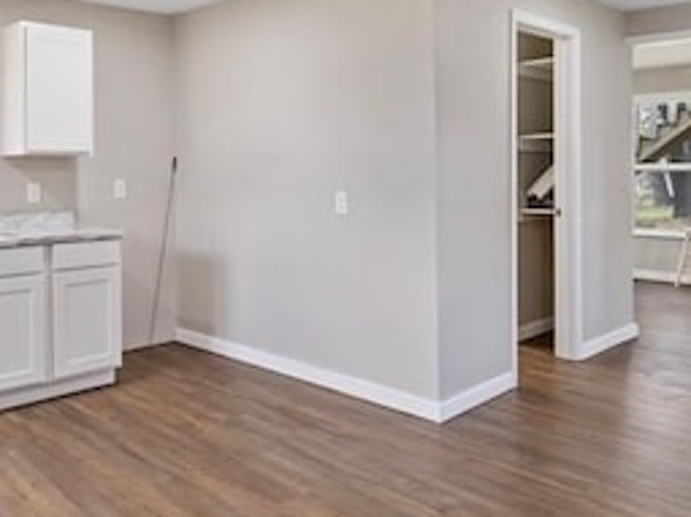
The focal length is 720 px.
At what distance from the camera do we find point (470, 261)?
4195mm

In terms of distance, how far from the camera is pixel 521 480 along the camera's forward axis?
11.1ft

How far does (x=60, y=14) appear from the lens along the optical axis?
4.49m

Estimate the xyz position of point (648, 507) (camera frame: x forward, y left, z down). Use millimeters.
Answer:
(3186, -1141, 943)

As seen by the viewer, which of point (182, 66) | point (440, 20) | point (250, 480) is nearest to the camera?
point (250, 480)

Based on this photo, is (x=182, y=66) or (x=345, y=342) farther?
(x=182, y=66)

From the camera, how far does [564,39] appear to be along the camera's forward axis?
506 cm

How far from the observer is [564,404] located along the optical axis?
4393mm

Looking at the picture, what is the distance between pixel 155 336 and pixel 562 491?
3.11 metres

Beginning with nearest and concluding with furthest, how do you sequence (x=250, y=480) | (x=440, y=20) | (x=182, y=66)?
(x=250, y=480), (x=440, y=20), (x=182, y=66)

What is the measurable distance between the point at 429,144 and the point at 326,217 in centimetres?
85

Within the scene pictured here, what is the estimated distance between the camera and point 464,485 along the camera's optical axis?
3.28 metres

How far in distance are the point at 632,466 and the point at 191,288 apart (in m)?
3.07

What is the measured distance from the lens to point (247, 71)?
4716 mm

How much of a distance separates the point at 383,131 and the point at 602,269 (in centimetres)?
240

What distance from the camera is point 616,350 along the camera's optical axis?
567 cm

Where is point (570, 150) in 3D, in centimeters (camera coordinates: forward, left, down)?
(517, -149, -78)

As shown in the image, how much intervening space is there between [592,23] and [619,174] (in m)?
1.18

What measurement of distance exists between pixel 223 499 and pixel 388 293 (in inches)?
61.4

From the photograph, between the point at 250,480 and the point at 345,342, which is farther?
the point at 345,342

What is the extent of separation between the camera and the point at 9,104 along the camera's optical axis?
4123mm

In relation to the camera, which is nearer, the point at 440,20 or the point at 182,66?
the point at 440,20

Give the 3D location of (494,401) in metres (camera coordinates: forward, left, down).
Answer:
(4.39, -0.79, 0.78)
